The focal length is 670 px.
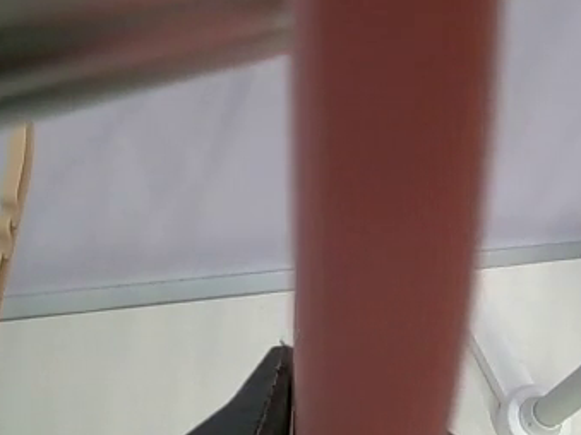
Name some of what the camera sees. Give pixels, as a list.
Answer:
- hanger (393,206)

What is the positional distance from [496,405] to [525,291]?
12.3cm

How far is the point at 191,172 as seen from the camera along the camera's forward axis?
479mm

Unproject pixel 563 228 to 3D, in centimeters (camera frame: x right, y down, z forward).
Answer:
(26.2, 1.1, 62.6)

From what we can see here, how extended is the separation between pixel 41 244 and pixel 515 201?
391mm

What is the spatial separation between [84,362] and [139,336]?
48 millimetres

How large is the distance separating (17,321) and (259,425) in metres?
0.528

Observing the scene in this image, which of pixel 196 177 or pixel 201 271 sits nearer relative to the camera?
pixel 196 177

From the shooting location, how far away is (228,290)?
0.598 metres

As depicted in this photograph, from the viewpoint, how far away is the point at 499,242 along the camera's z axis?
24.81 inches

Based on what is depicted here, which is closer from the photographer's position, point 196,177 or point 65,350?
point 196,177

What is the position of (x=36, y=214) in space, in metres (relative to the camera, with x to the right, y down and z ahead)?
(-0.182, -0.001, 0.495)

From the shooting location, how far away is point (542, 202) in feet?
1.917

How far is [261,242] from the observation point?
570mm

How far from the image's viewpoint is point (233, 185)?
499mm

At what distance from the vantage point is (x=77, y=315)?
57.7 centimetres

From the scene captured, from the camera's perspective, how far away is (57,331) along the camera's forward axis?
0.568 m

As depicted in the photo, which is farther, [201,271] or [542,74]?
[201,271]
